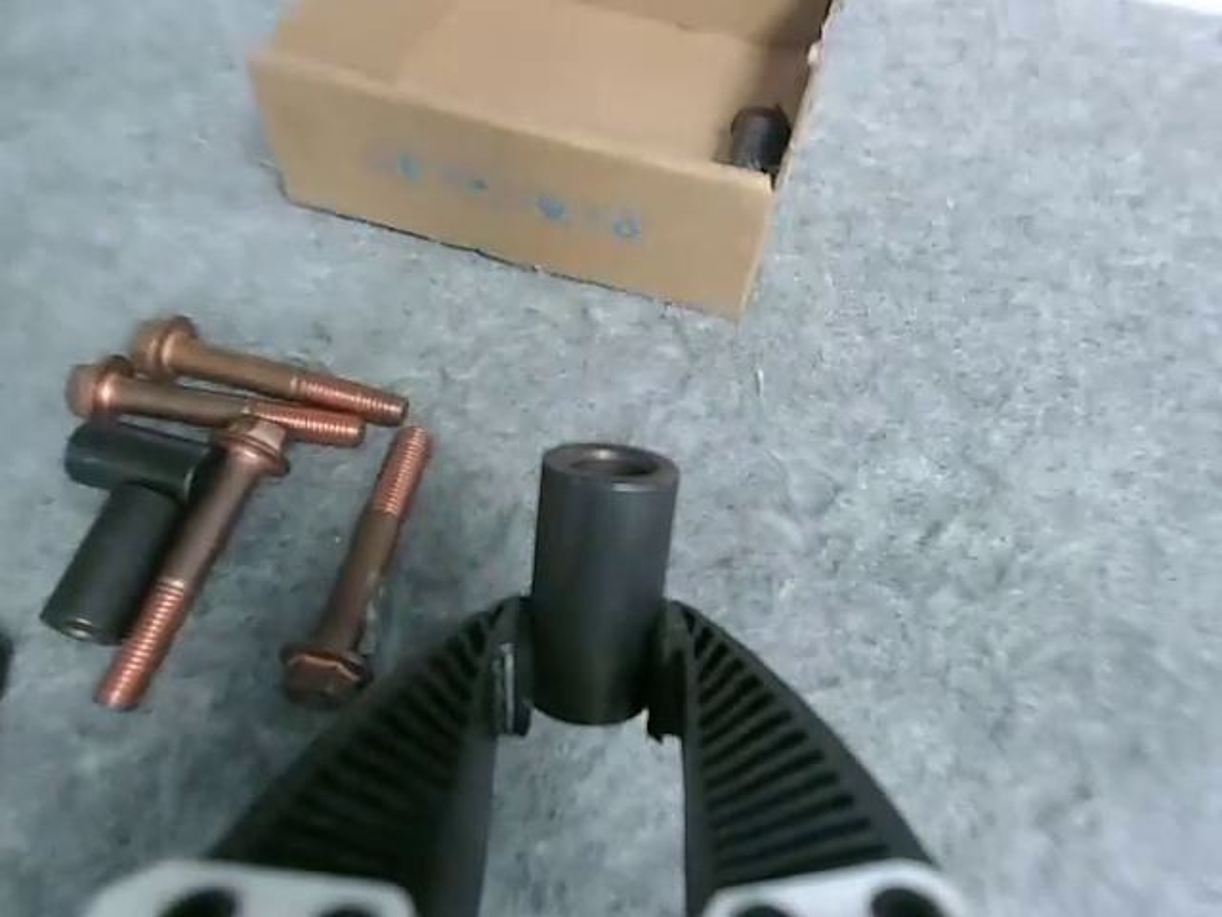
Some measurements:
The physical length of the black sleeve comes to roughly 3.9 cm.
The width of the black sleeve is 1.8 cm.
